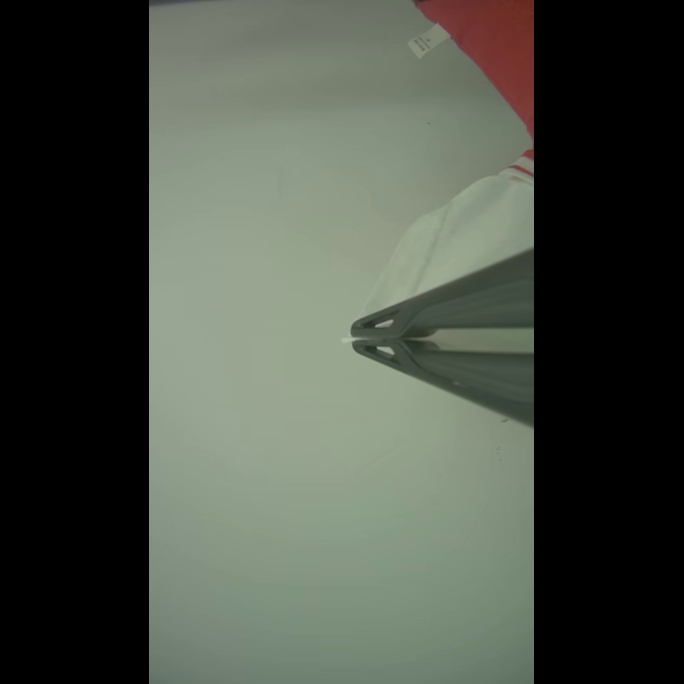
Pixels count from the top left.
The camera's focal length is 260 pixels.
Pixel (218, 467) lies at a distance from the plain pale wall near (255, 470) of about 5.7 cm.
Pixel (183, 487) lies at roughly 36.4 cm from the camera.
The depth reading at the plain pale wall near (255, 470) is 36.5 cm.
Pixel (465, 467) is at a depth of 26.8 cm.
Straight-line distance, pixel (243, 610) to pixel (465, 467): 35.8 cm.
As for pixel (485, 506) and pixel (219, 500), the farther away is pixel (219, 500).
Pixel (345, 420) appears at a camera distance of 38.1 cm.
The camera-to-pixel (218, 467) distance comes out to 36.9 cm.
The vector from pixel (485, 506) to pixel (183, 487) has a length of 40.0 cm.
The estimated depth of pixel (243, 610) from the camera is 32.7 cm.
